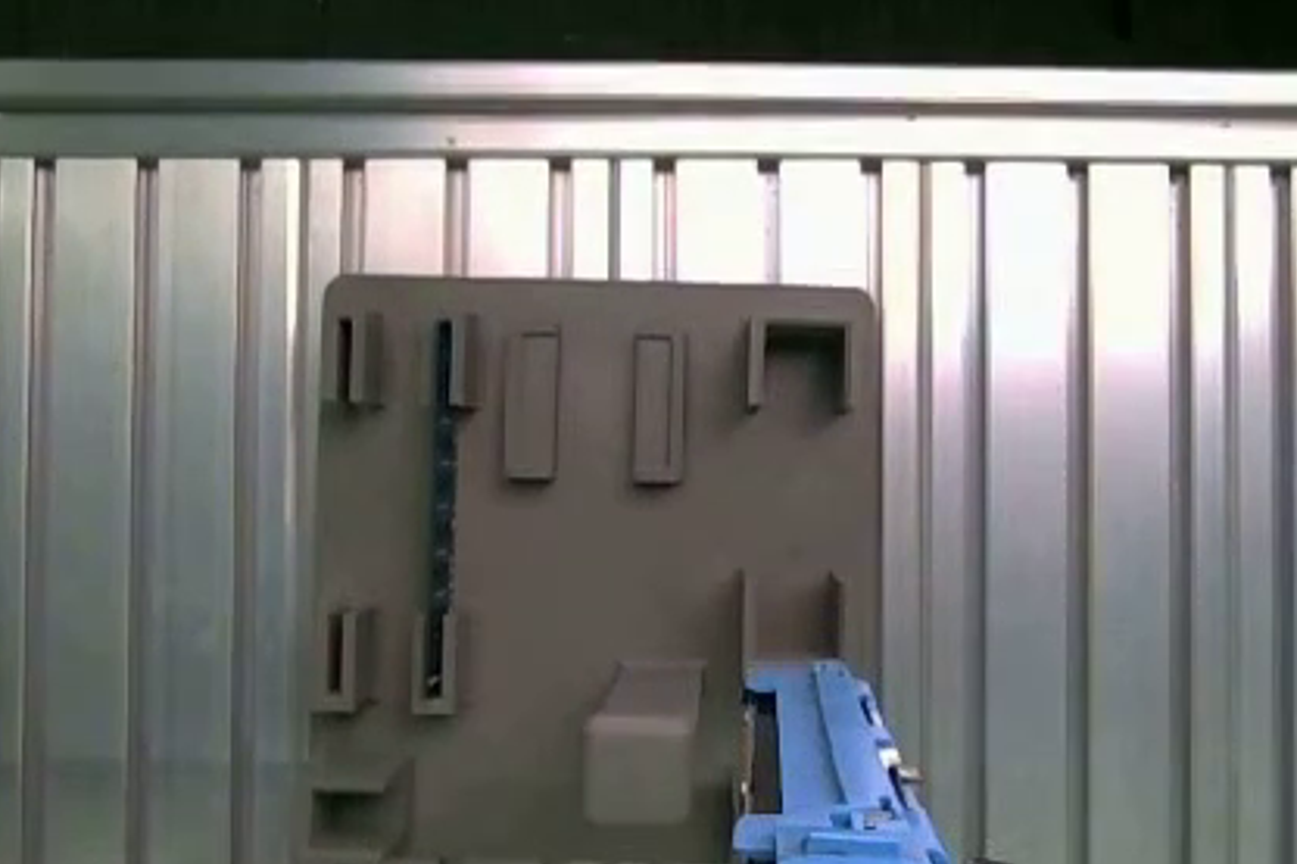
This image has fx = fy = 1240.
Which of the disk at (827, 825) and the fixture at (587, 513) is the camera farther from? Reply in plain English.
From the camera's viewpoint, the farther of the disk at (827, 825) and the fixture at (587, 513) is the fixture.
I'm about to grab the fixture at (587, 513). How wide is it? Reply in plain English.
Width-wise, the fixture at (587, 513) comes in at 8.3 inches.
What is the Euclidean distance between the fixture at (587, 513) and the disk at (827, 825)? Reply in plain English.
The estimated distance from the disk at (827, 825) to the fixture at (587, 513) is 12.3 inches.
